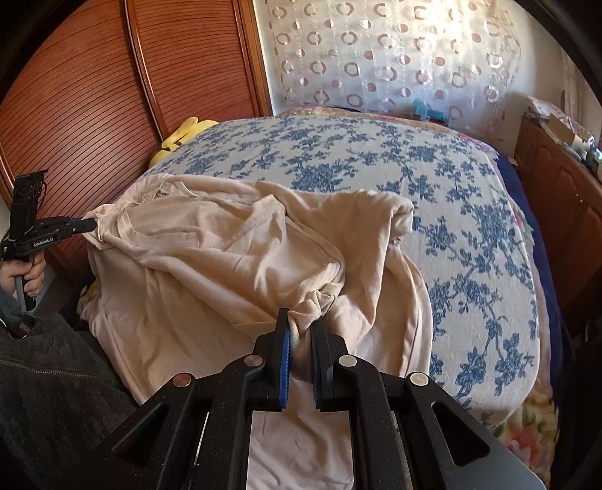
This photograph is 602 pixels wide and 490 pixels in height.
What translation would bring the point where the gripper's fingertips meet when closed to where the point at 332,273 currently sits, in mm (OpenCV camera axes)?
(22, -26, 33)

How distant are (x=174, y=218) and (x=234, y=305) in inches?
6.15

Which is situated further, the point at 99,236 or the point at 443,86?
the point at 443,86

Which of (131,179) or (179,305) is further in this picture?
(131,179)

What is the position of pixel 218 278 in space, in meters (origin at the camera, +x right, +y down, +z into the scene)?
(-0.061, 0.016, 0.172)

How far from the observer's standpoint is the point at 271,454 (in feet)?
0.36

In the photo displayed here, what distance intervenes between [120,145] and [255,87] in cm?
91.2

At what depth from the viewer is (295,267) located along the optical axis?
0.17 m

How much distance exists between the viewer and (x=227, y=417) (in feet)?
0.17

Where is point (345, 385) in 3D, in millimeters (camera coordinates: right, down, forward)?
(16, 44, 71)

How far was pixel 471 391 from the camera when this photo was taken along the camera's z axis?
0.10m

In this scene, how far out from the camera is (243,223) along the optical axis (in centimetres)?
22.0

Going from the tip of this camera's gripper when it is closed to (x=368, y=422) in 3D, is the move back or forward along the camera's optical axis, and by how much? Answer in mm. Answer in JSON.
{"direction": "back", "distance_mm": 80}

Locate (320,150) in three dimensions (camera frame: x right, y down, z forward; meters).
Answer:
(0.033, -0.166, 0.335)

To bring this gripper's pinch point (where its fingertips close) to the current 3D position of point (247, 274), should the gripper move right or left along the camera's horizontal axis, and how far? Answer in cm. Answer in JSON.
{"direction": "left", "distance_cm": 3.8}

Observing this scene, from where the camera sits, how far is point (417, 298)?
0.15m

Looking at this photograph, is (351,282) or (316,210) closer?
(351,282)

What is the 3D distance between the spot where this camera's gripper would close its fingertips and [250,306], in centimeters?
4.3

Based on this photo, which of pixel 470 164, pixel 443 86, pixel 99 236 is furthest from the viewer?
pixel 443 86

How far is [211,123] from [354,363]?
1065 millimetres

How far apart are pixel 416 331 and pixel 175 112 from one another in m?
1.12

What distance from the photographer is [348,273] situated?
165 mm

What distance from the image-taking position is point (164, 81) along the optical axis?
649mm

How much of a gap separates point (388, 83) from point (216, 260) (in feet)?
6.94

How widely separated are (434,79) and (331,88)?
3.093 ft

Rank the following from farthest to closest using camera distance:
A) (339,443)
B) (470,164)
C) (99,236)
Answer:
(470,164) > (99,236) > (339,443)

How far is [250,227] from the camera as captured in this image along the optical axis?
8.43 inches
